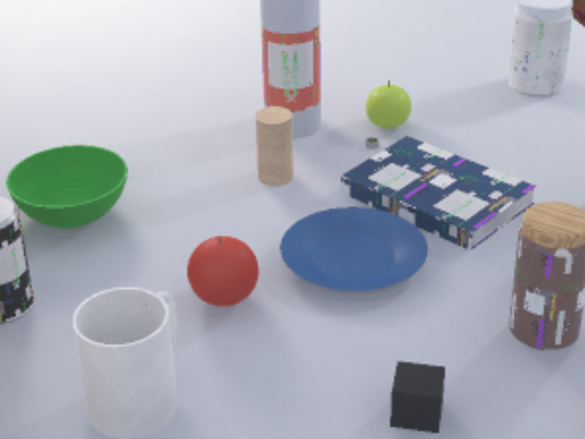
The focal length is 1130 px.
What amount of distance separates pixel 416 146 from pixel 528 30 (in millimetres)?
249

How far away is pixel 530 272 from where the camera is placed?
1.072 meters

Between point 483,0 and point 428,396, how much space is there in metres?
1.011

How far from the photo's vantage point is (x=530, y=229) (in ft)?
3.463

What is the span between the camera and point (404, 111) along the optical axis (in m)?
1.471

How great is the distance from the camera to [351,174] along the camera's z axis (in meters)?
1.357

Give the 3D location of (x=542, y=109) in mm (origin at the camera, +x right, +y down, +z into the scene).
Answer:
(335, -148, 1535)

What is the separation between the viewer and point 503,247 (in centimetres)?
126.7

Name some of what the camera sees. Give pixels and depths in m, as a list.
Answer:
- bottle (292, 28): 1.397 m
- jar (550, 274): 1.062 m
- plate (353, 249): 1.261 m

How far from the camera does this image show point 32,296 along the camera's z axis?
1182 millimetres

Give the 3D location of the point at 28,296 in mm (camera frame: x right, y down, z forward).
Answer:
(-277, 81, 1170)

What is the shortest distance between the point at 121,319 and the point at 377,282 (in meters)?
0.289

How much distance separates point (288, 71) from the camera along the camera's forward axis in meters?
1.429

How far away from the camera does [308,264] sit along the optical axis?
1230 mm
